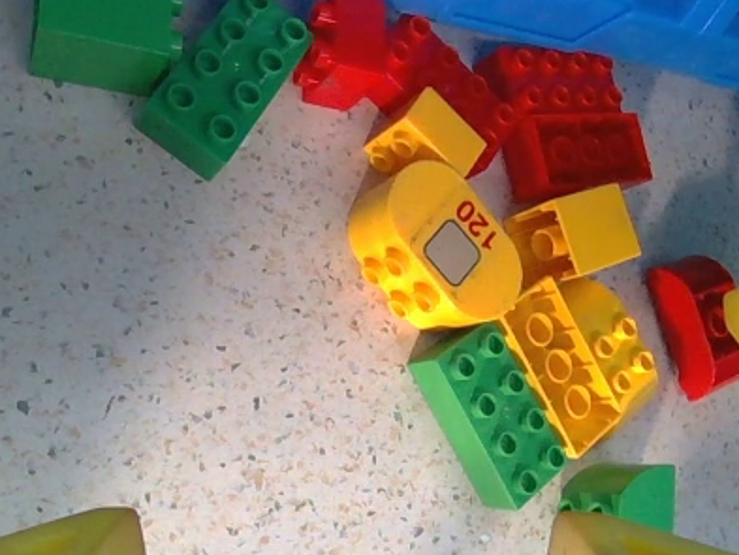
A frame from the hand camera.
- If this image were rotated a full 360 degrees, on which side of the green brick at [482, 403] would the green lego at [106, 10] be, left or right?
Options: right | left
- left
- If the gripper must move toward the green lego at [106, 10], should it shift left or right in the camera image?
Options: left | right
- left
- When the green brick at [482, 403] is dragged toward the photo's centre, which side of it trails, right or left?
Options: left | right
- right
